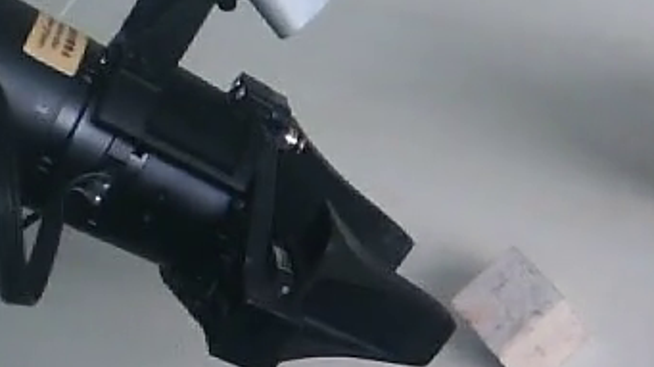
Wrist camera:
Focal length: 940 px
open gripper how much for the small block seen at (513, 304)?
Around 53 mm, I'd say.

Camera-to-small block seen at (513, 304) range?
410 mm, roughly.

